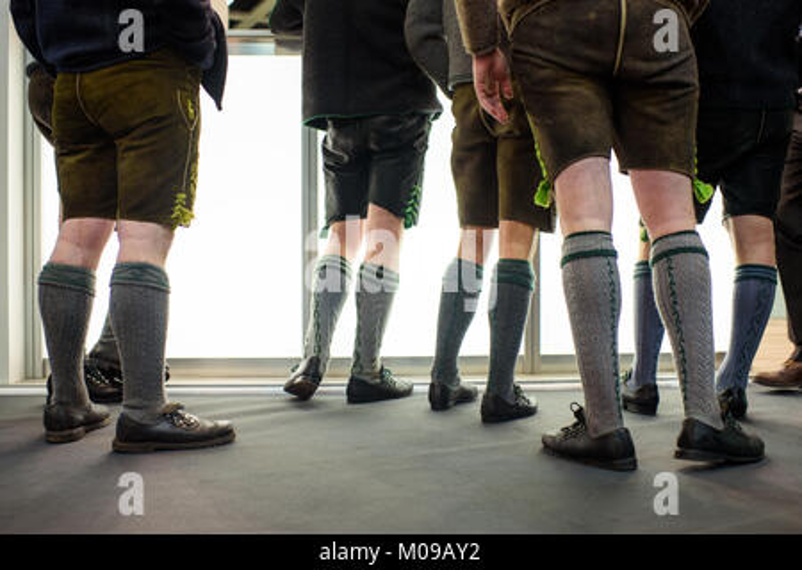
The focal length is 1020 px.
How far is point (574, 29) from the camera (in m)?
2.03
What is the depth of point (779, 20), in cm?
244.7
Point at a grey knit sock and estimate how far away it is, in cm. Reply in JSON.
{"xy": [596, 323], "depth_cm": 203.7}
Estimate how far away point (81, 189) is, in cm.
239.8
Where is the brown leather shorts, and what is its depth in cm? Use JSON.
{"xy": [129, 139], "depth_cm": 228.8}
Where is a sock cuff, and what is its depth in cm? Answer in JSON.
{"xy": [139, 276], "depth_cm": 224.5}
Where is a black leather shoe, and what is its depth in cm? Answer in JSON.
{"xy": [170, 431], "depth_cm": 229.2}
